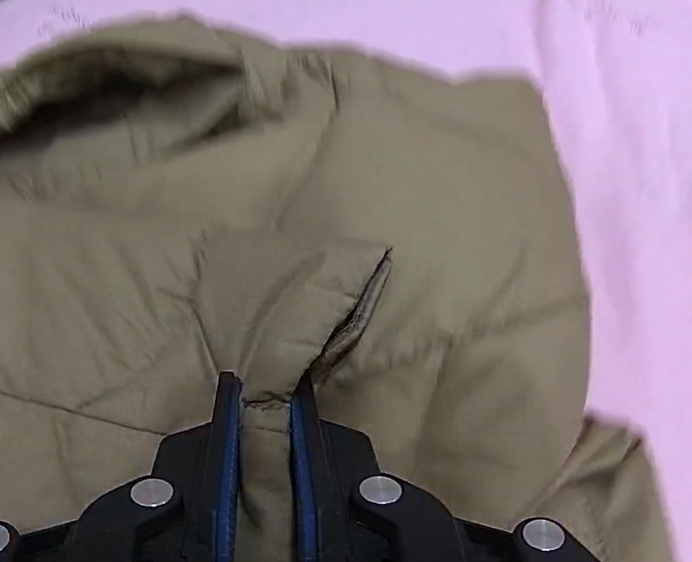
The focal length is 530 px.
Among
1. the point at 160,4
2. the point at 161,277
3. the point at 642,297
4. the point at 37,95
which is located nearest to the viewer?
the point at 161,277

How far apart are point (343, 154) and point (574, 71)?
157 mm

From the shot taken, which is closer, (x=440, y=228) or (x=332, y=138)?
(x=440, y=228)

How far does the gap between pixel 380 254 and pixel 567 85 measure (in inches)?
6.75

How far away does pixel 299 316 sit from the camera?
0.399ft

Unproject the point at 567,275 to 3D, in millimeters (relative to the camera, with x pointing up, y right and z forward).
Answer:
(1, 58, 131)

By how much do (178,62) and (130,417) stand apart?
0.137 metres

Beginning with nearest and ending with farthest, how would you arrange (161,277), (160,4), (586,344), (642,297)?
1. (586,344)
2. (161,277)
3. (642,297)
4. (160,4)

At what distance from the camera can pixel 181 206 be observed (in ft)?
0.548

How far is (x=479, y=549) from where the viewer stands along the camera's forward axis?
7.3 centimetres

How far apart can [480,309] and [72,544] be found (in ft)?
0.331

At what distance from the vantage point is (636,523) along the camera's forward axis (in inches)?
4.10

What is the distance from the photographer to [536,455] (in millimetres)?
108

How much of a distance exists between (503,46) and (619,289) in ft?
0.503

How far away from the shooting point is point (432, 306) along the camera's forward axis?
0.422 ft

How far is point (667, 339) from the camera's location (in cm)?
15.6

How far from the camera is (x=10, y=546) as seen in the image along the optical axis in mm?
56

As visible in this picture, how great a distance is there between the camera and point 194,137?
0.632 ft

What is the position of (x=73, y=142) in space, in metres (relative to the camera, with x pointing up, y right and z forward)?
(0.059, -0.115, 0.199)

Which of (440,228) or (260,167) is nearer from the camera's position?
(440,228)

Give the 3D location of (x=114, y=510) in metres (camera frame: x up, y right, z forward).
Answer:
(-0.034, -0.032, 0.066)

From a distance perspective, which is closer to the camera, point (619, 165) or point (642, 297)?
point (642, 297)

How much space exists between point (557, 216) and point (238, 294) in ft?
0.297
